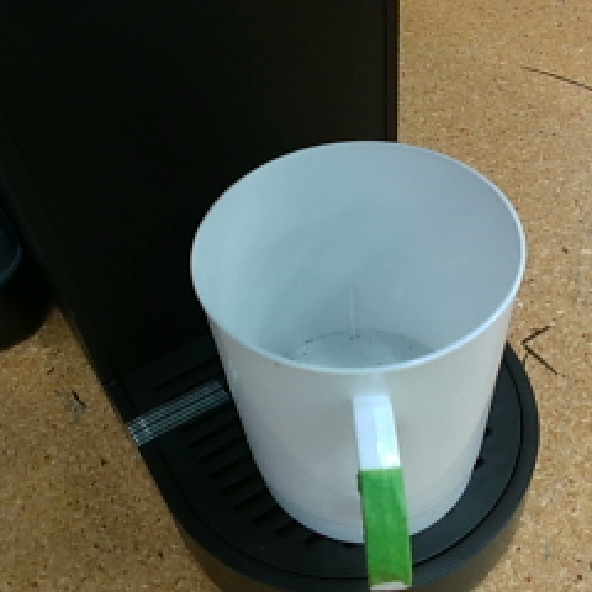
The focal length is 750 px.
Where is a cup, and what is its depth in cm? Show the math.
Location: (361, 265)
Edge pixels: (293, 515), (387, 144)
Size in the image = √((387 - 293)² + (515 - 144)²) = 383 px
Real size ≈ 10.1 cm
Depth = focal length × real size / size in the image = 750 × 10.1 / 383 = 19.8 cm
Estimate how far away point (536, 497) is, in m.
0.240
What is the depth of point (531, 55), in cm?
41.0
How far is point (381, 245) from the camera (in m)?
0.209
